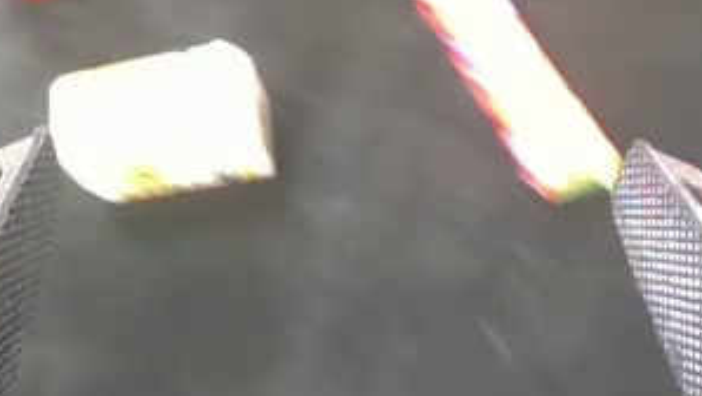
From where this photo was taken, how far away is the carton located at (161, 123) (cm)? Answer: 30.3cm
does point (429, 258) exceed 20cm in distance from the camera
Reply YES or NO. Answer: YES
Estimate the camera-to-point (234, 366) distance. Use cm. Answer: 30.5cm
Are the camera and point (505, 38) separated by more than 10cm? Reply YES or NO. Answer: YES
